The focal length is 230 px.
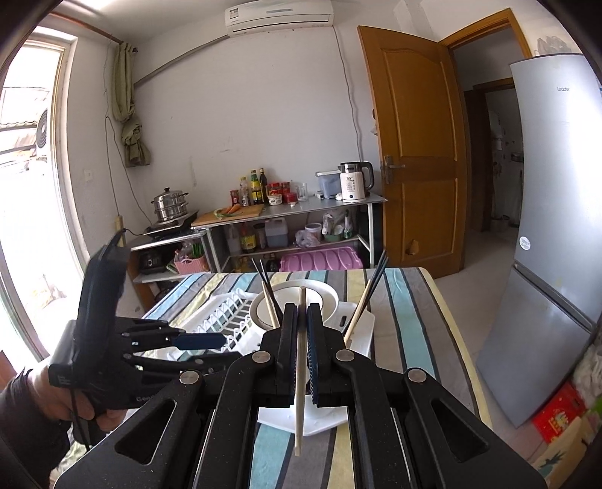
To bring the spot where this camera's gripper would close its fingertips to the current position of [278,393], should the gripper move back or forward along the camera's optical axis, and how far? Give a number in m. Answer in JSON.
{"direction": "back", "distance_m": 0.062}

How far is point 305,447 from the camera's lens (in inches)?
8.50

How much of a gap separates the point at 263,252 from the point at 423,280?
131.4 centimetres

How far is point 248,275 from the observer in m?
0.677

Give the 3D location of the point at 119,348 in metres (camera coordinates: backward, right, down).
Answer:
(-0.135, -0.147, 0.079)

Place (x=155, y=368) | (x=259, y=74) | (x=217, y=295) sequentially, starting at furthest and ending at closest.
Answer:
(x=259, y=74)
(x=217, y=295)
(x=155, y=368)

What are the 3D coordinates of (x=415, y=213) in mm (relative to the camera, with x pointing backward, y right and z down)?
(-1466, 811, -273)

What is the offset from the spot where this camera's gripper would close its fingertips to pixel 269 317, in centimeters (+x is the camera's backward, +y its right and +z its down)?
(-24.7, -5.1, 7.3)

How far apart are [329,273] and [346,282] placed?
0.225 ft

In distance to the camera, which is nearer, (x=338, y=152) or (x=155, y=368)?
(x=155, y=368)

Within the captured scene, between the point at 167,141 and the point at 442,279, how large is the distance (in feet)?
8.317

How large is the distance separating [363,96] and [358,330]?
176.6 cm

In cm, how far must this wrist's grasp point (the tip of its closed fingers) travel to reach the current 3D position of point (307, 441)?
22.8

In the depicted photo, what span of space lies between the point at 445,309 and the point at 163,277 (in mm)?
1607

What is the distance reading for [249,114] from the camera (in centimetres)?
148.9

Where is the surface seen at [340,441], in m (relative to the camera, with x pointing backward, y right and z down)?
(-0.219, 0.053, 0.240)

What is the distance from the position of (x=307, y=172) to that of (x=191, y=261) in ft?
3.405

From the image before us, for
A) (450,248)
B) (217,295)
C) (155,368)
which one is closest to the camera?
(155,368)

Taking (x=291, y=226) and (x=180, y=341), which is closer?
(x=180, y=341)

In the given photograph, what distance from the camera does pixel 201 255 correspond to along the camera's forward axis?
4.580ft

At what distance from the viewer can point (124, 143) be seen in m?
1.292

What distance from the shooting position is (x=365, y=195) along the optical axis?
1.362 metres

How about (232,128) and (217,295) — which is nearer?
(217,295)

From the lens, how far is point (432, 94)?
1137mm

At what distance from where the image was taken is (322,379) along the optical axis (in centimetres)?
7.0

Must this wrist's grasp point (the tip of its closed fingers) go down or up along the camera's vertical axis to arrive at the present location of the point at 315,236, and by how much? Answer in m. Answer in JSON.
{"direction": "up", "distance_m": 0.156}

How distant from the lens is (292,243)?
1732 millimetres
